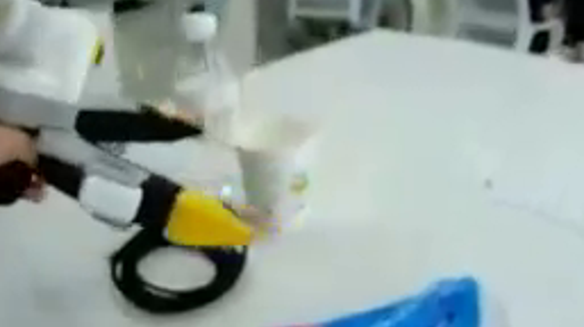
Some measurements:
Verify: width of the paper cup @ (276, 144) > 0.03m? yes
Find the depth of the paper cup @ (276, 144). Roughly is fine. 41cm.
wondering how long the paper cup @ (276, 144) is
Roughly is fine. Approximately 10cm.
